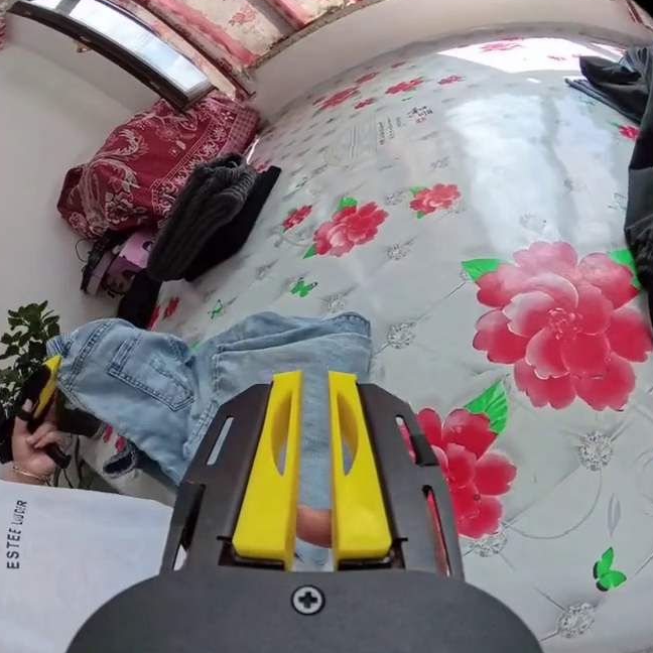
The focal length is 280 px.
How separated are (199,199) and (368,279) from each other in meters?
0.44

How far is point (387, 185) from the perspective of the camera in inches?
19.35

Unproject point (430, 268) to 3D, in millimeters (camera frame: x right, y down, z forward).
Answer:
(131, -75, 346)

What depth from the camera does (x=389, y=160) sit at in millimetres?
539

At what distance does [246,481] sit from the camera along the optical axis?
0.218 feet

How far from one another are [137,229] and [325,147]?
0.78m

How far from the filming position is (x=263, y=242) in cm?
64.2

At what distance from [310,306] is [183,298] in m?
0.51

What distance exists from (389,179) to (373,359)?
367mm

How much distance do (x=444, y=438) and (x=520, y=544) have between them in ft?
0.38

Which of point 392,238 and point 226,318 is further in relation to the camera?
point 226,318

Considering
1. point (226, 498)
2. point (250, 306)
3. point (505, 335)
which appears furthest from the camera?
point (250, 306)

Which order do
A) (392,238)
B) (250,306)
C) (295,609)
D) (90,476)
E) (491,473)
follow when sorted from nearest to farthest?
(295,609) < (491,473) < (392,238) < (250,306) < (90,476)

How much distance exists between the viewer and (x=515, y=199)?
32.8 cm

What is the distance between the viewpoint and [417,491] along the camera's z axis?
0.07 metres

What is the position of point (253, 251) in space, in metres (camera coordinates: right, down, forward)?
(-0.168, -0.180, 0.647)

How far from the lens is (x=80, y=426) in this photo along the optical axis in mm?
634

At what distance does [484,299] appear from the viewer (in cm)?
28.4

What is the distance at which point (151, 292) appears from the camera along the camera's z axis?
0.92 metres

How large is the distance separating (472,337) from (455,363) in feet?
0.11

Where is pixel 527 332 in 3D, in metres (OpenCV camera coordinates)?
(0.197, -0.003, 0.241)

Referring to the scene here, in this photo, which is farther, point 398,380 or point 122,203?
point 122,203
